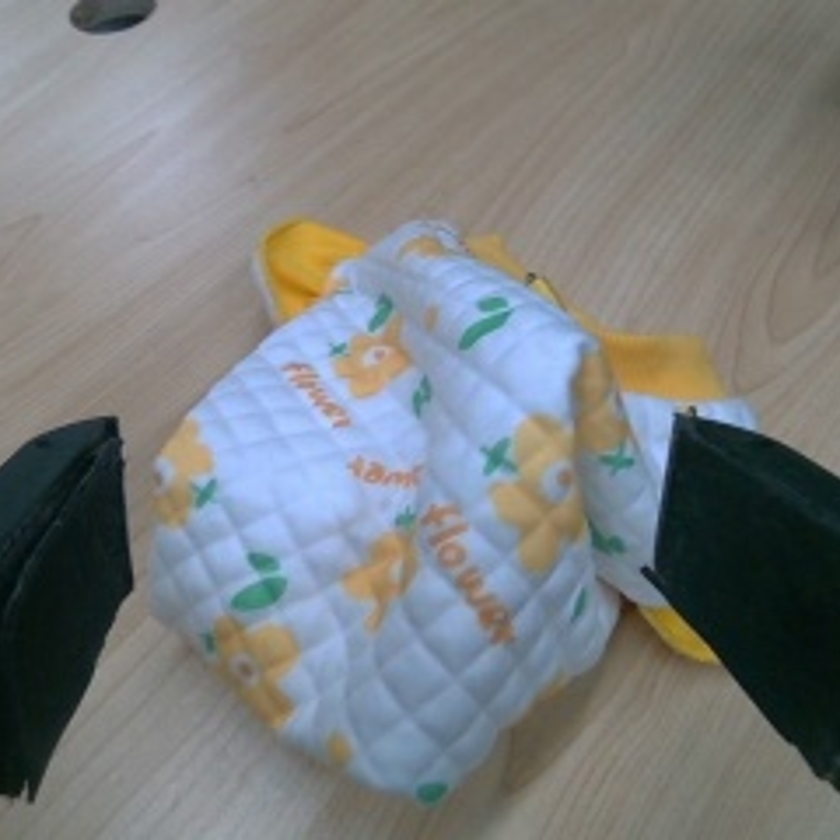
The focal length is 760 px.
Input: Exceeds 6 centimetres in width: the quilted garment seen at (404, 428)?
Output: Yes.
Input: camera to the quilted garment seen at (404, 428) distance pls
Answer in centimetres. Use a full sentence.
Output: The z-distance from the camera to the quilted garment seen at (404, 428) is 19.5 centimetres.
